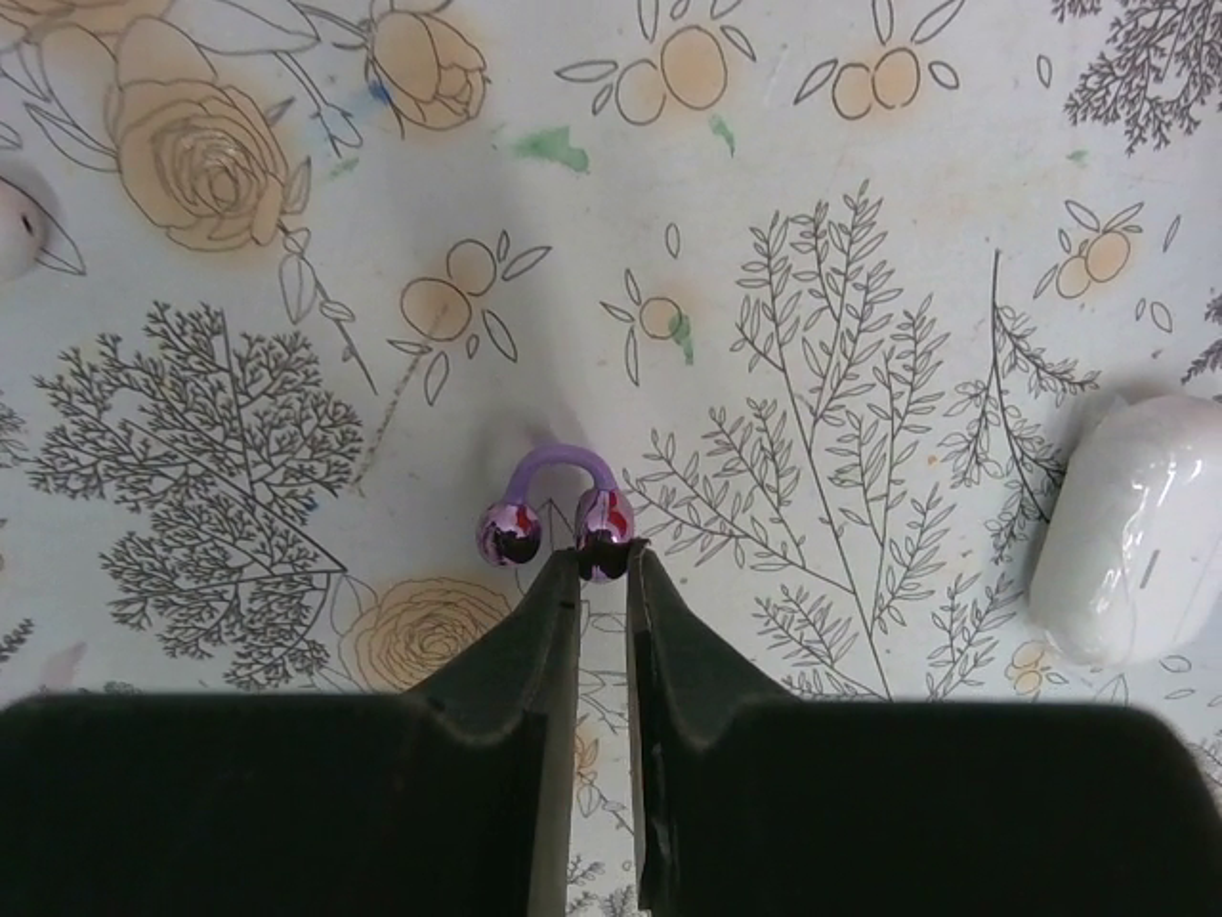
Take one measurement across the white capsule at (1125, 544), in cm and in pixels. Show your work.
Actual size: about 6.0 cm
Opposite edges: (1125, 405), (1125, 663)
Apparent size = 663 - 405 = 258 px
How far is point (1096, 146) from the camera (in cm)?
14.2
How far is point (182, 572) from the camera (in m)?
0.15
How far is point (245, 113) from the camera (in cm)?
11.9
